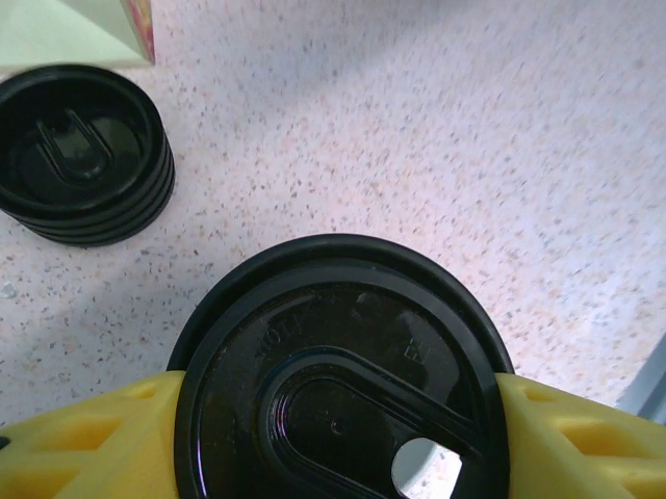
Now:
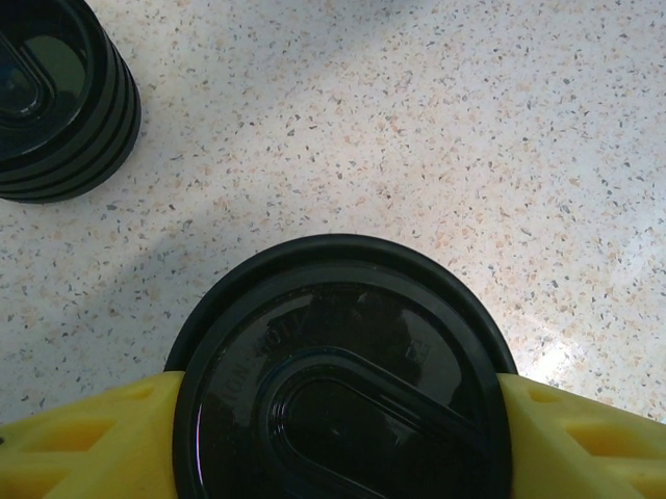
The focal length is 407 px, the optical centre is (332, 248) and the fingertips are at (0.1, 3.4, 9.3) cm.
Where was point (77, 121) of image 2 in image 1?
[132, 187]
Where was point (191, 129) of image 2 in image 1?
[213, 190]
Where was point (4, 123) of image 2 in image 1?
[68, 181]
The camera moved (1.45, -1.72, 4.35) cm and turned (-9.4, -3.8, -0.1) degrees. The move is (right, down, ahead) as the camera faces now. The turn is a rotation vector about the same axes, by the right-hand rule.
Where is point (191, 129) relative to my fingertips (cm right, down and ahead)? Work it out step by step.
In image 1: (213, 190)
Lens distortion: small
Without the rotation = (213, 190) rotated by (9.4, 3.8, 0.1) degrees = (238, 121)
Shift in x = 238 - 191 = 47 px
Pixels from centre = 238 - 332 = -94 px
Depth = (focal length * move right - pixels from centre * move ahead) / shift = (407 * 1.45 - (-94) * 4.35) / 47 = (590.15 - (-408.9)) / 47 = 999.05 / 47 = 21.3 cm
Right of the camera = (x - centre x) * depth / focal length = (191 - 332) * 21.3 / 407 = -7.4 cm
Down from the camera = (y - centre y) * depth / focal length = (129 - 248) * 21.3 / 407 = -6.2 cm
From the fingertips = (right, down, depth) - fingertips = (-7.4, -6.2, 21.3) - (0.1, 3.4, 9.3) = (-7.5, -9.6, 12.0) cm
If I closed now, would that point be between the fingertips? no
